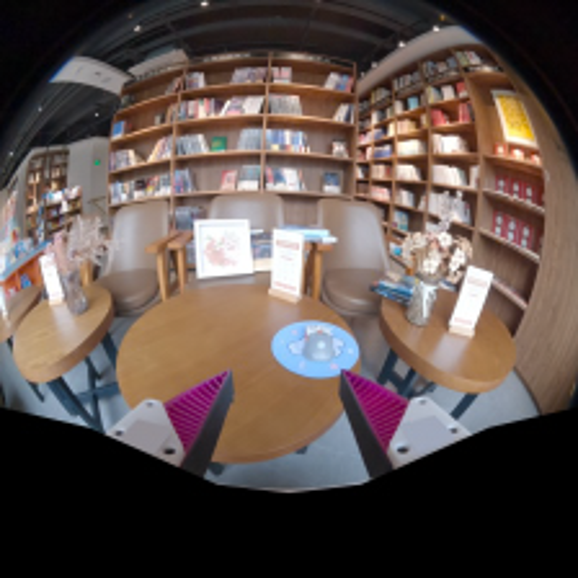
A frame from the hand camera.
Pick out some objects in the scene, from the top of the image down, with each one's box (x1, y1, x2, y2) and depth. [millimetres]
- book: [209, 137, 227, 152]; 1812 mm
- book: [330, 139, 348, 157]; 1870 mm
- book: [237, 165, 261, 191]; 1882 mm
- book: [219, 170, 237, 191]; 2038 mm
- book: [323, 170, 343, 194]; 2050 mm
- brown leather chair: [209, 194, 284, 232]; 1239 mm
- brown leather chair: [317, 199, 390, 317]; 1340 mm
- brown leather chair: [95, 201, 175, 317]; 1056 mm
- white framed picture: [194, 219, 253, 279]; 1082 mm
- white sign with wooden base: [268, 230, 304, 302]; 671 mm
- white sign with wooden base: [449, 266, 493, 335]; 493 mm
- glass vase: [405, 274, 439, 328]; 568 mm
- blue round mat: [271, 320, 359, 379]; 518 mm

